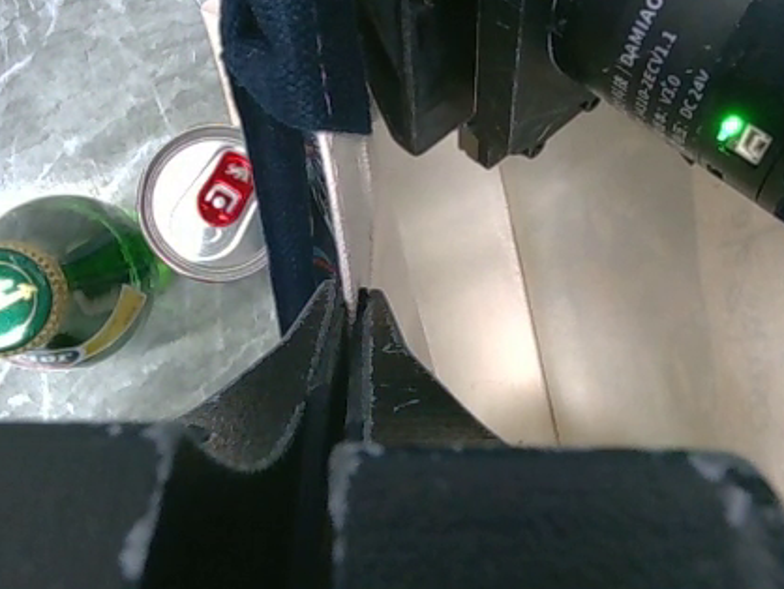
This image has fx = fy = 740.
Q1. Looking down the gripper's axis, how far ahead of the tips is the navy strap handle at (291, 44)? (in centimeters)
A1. 2.3 cm

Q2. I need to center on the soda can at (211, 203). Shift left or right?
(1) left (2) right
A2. 1

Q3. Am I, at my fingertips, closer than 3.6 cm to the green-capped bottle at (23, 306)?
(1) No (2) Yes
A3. 1

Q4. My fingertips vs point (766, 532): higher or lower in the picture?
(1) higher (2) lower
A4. 1

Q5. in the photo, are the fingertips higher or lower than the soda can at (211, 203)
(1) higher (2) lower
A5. 2

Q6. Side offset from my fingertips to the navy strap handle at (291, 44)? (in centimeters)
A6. Left by 1.1 cm

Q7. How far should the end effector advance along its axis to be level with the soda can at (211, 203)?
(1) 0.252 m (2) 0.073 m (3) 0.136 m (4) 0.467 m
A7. 2

